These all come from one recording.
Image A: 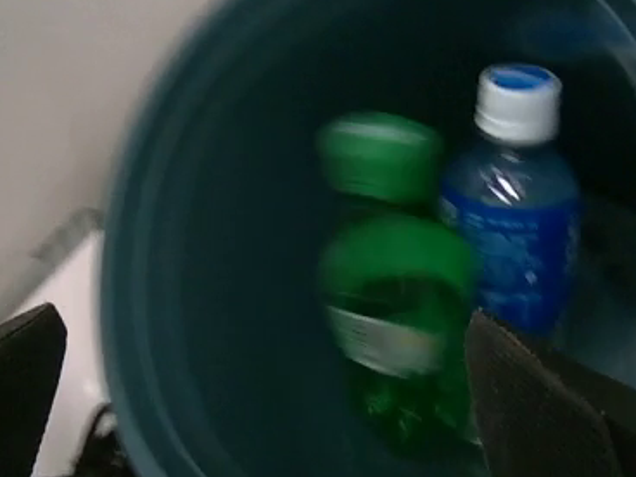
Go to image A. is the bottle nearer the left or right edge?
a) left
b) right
b
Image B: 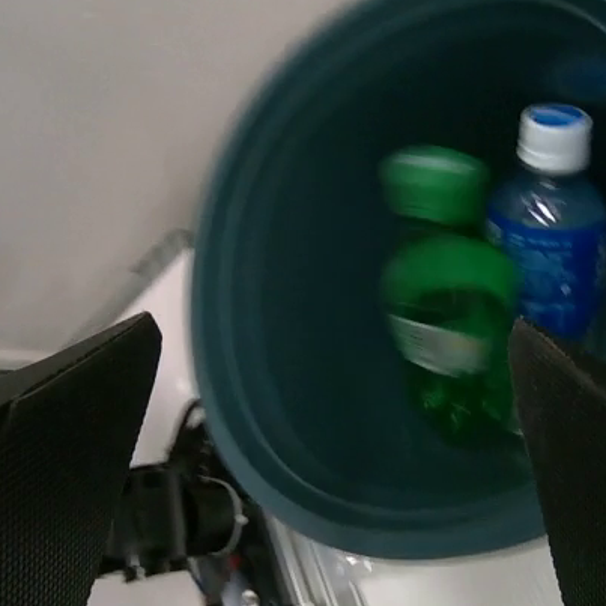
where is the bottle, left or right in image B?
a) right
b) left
a
